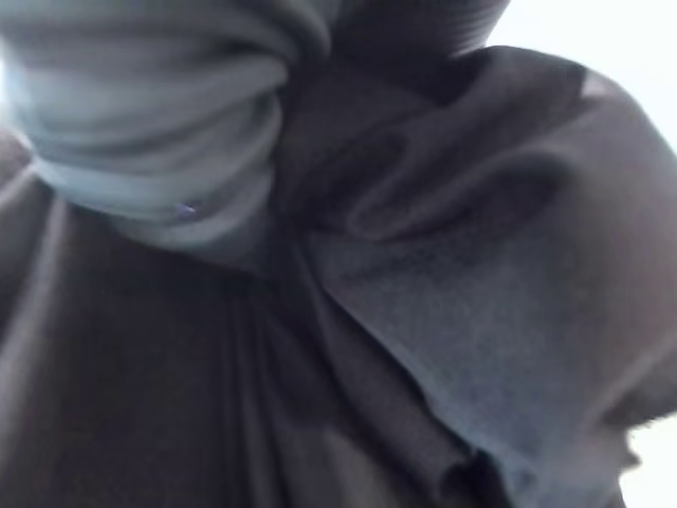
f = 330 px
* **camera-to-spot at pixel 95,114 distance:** 2.0in.
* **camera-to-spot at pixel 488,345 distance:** 2.0in.
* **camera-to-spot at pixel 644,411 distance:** 1.8in.
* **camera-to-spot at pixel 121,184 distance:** 2.3in.
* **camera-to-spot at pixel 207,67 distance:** 2.0in.
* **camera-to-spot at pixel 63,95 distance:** 1.9in.
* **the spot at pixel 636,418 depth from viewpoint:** 1.9in.
